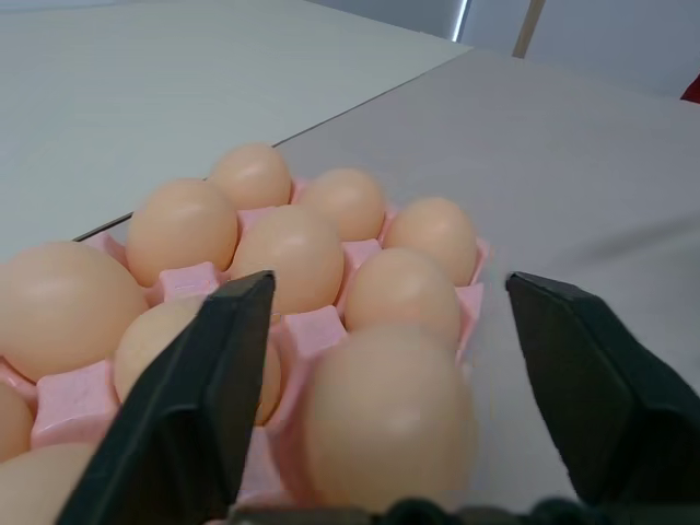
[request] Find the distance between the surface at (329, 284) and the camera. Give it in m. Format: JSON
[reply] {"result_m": 0.142}
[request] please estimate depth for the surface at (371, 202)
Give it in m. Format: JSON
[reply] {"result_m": 0.177}
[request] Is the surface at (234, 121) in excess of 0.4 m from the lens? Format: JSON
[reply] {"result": false}
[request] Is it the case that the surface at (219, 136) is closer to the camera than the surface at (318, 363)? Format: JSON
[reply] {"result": false}
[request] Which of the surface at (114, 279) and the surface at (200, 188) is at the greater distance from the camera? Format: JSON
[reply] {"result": "surface at (200, 188)"}
